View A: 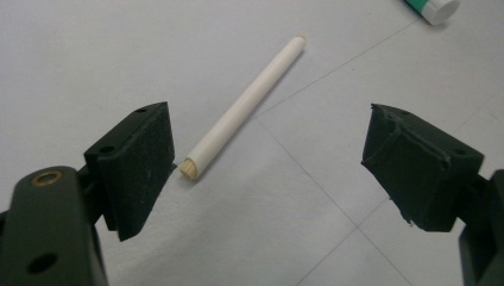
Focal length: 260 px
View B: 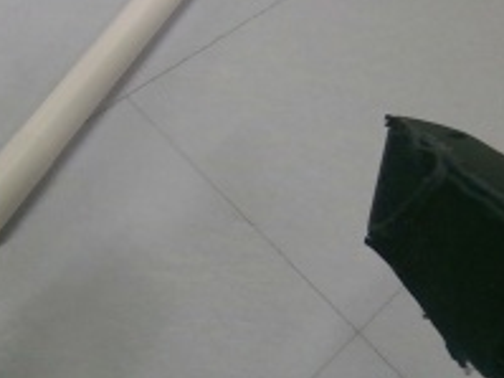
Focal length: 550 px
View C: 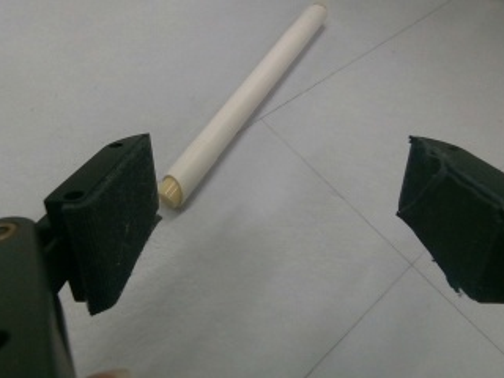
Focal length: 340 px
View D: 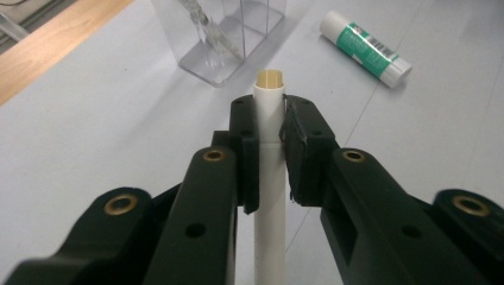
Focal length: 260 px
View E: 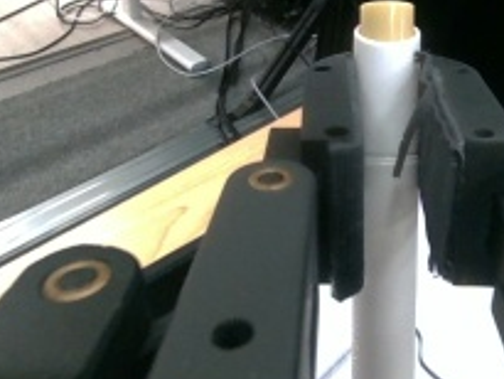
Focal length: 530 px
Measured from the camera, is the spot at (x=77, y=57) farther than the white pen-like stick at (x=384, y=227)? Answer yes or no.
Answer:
yes
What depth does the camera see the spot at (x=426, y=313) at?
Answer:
approx. 0.307 m
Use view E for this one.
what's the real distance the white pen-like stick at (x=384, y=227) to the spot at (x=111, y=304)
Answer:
approx. 0.068 m
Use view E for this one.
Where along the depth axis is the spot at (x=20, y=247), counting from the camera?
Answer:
approx. 1.139 m
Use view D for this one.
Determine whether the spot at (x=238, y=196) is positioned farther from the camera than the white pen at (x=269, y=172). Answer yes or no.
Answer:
no
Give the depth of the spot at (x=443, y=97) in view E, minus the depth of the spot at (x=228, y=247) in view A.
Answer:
-0.041 m
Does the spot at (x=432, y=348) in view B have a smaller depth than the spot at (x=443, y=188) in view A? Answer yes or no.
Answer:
no
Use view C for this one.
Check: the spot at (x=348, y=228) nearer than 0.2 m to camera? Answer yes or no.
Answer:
yes
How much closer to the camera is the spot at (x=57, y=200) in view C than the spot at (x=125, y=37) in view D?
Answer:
0.217 m
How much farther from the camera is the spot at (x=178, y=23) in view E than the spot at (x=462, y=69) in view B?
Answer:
1.613 m
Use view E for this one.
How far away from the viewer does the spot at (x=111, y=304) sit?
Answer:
approx. 0.064 m
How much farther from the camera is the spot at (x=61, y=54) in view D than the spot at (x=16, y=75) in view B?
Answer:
0.151 m
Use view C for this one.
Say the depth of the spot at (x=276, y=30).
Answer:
approx. 0.197 m
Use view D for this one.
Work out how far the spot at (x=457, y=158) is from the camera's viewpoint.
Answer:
approx. 0.210 m
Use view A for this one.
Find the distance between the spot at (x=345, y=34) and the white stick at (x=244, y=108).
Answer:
approx. 0.125 m
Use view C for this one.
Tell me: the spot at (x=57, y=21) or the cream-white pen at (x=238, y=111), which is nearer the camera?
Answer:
the cream-white pen at (x=238, y=111)
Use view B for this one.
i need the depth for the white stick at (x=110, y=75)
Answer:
approx. 0.153 m
